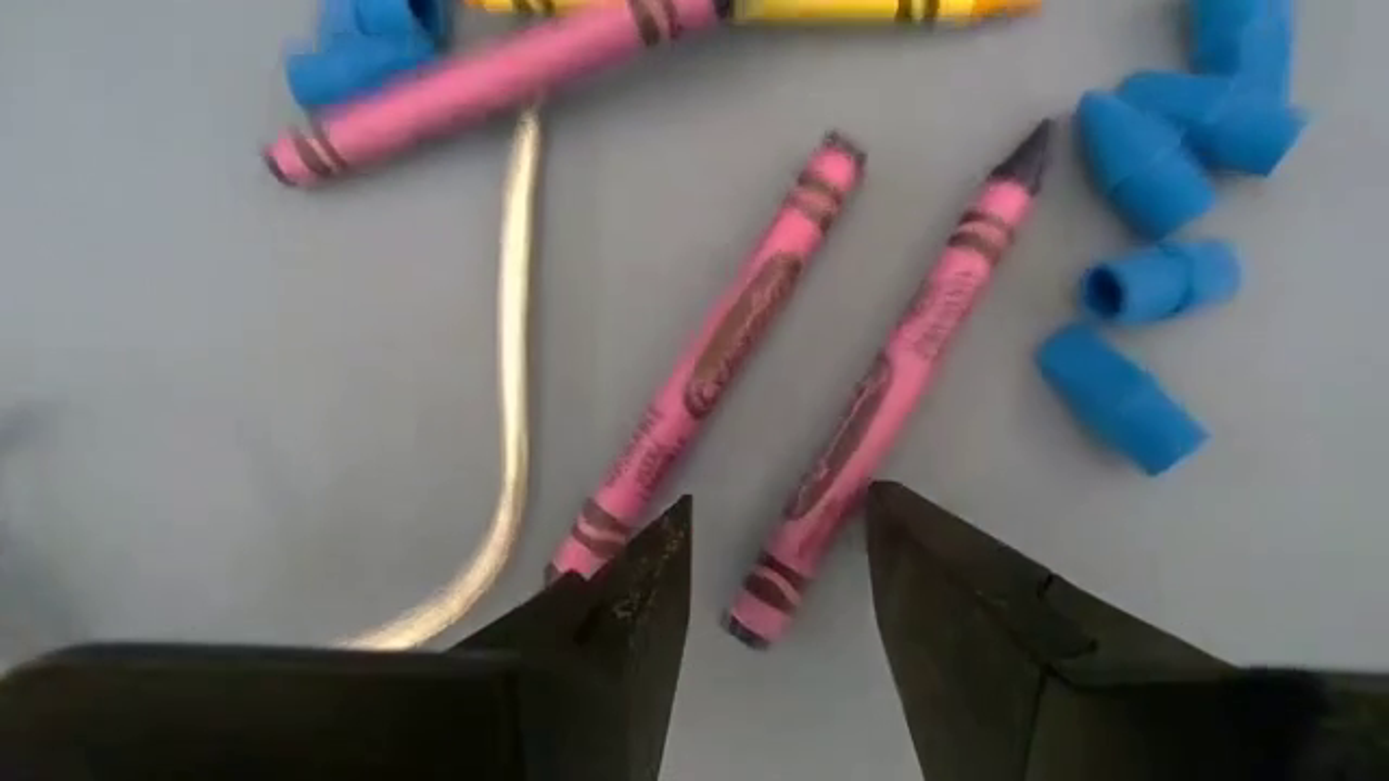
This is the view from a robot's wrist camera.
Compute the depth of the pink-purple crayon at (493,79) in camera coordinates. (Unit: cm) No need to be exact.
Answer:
11 cm
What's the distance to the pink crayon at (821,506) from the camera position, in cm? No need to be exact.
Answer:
11 cm
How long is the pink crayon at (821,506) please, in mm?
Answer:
92 mm
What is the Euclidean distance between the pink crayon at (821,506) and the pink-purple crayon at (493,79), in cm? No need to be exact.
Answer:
8 cm
